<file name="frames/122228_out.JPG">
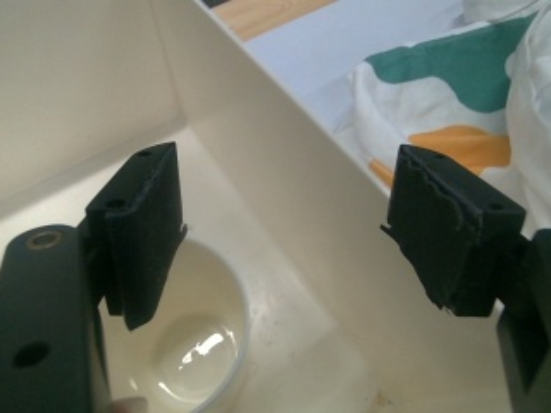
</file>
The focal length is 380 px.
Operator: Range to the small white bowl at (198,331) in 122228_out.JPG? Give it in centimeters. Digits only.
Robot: 23.3
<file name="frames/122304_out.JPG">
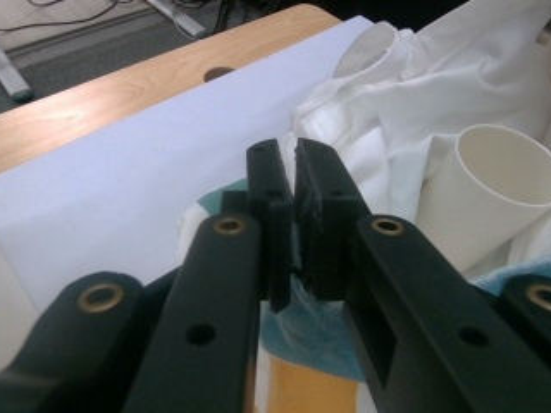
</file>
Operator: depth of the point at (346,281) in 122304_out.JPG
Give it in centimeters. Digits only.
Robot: 9.1
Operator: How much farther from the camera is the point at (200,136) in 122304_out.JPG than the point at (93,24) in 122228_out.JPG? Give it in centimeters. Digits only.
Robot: 12.0
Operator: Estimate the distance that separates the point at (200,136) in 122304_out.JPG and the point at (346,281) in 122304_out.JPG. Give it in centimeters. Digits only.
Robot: 29.8
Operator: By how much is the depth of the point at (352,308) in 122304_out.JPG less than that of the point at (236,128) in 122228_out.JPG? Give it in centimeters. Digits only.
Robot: 13.6
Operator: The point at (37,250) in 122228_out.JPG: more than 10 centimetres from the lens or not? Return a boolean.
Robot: false
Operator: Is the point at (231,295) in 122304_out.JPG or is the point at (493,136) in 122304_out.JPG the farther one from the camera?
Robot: point at (493,136) in 122304_out.JPG
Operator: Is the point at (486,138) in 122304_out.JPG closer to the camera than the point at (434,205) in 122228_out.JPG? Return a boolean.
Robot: false
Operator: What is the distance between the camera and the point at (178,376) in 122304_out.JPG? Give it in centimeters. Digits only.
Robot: 4.8
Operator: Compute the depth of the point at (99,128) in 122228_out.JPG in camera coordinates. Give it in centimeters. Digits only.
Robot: 29.1
